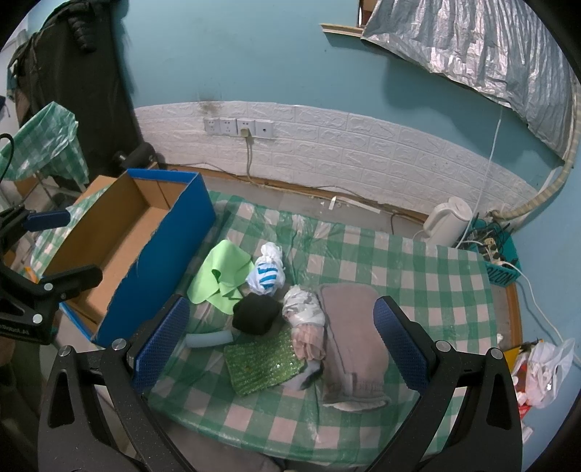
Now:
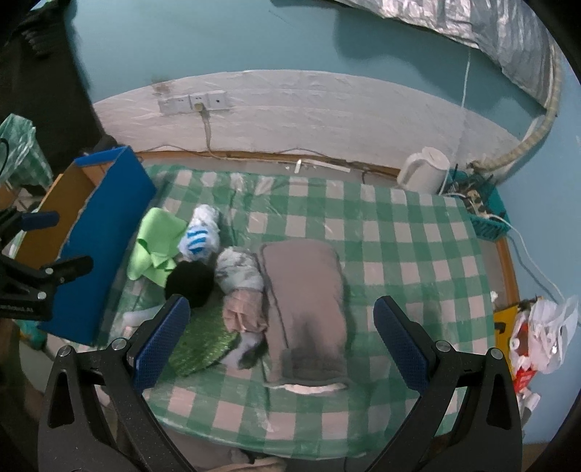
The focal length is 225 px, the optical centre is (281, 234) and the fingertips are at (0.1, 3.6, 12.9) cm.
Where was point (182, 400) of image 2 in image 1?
[240, 416]
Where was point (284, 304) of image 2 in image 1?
[340, 338]
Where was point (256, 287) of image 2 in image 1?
[321, 323]
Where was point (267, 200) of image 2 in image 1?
[325, 245]
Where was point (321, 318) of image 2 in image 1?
[369, 351]
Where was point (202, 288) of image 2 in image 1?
[269, 320]
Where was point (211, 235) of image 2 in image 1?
[280, 273]
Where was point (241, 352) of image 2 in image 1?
[305, 376]
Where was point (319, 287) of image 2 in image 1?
[368, 325]
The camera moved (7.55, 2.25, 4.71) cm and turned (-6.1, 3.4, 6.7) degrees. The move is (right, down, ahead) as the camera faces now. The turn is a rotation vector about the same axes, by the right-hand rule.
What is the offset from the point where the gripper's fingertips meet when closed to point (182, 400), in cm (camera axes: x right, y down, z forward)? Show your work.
In image 1: (240, 416)
Lens distortion: too large to triangulate
Estimated depth ≈ 19.3 cm
Right of the camera ≈ -11.6 cm
Down from the camera ≈ 19.6 cm
Offset = (right, down, depth) − fingertips = (-11.6, 19.6, 19.3) − (0.1, 3.6, 12.9) = (-11.7, 16.0, 6.4) cm
Between the fingers? no
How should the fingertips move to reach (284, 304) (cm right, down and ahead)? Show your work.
In image 1: (340, 338)
Lens distortion: too large to triangulate
Estimated depth ≈ 25.1 cm
Right of the camera ≈ 0.4 cm
Down from the camera ≈ 8.0 cm
Offset = (right, down, depth) − fingertips = (0.4, 8.0, 25.1) − (0.1, 3.6, 12.9) = (0.3, 4.4, 12.2) cm
Between the fingers? no
